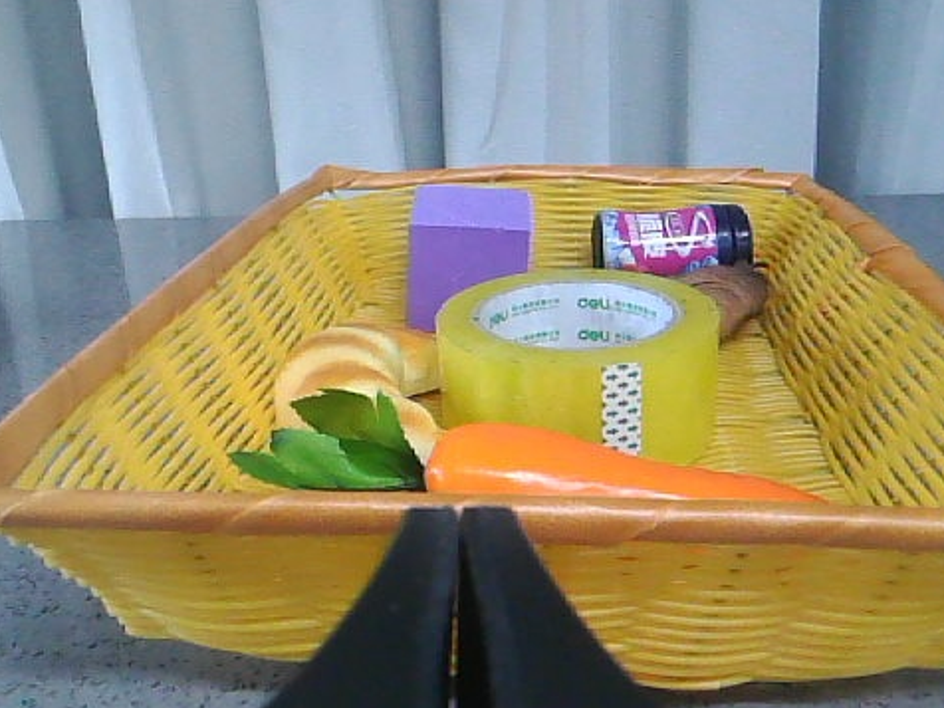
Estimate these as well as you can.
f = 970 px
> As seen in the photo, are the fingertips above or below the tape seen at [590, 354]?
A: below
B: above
A
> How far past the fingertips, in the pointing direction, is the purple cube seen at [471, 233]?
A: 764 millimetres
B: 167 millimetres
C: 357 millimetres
C
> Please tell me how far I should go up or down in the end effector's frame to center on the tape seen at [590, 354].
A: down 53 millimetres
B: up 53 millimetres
A
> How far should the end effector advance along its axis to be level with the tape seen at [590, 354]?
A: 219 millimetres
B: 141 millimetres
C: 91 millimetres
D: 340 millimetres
A
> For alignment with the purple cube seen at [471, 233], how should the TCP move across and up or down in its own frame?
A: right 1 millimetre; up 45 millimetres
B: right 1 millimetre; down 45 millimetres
B
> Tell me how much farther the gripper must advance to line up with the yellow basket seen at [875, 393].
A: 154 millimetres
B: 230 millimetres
B
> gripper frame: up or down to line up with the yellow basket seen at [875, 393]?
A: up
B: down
B
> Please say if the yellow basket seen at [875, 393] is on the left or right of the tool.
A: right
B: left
A
